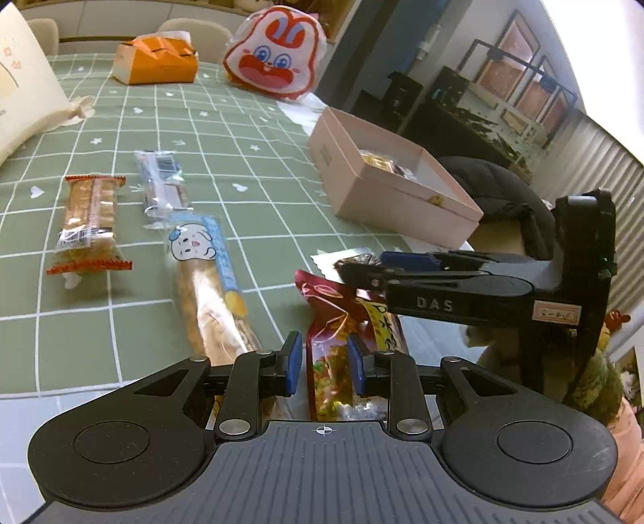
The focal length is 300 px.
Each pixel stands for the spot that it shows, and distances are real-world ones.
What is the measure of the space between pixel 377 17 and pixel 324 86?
103.6 cm

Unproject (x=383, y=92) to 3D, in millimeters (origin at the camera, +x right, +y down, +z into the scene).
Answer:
(538, -1546, 2332)

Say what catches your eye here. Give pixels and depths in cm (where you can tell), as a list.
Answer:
- red snack bag (328,354)
- blue cartoon strip (209,290)
- worktop (261,161): 34.1 cm
- pink box (386,193): 31.1 cm

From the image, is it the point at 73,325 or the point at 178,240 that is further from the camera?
the point at 178,240

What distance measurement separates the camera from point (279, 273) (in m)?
0.225

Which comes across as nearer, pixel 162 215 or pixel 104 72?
pixel 162 215

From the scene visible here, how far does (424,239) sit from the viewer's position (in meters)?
0.373

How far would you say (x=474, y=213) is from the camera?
360mm

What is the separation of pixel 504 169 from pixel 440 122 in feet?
5.167

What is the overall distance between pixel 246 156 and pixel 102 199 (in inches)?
7.91

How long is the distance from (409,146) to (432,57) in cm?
218.5

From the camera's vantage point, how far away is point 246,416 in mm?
64

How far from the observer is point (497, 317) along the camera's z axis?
5.69 inches

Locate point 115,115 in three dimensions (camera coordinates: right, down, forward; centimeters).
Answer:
(-27.1, -19.7, 28.8)

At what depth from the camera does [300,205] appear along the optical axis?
0.304 metres

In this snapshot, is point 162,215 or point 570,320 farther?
point 162,215

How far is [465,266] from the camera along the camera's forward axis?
0.225 meters

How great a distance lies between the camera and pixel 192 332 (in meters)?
0.155
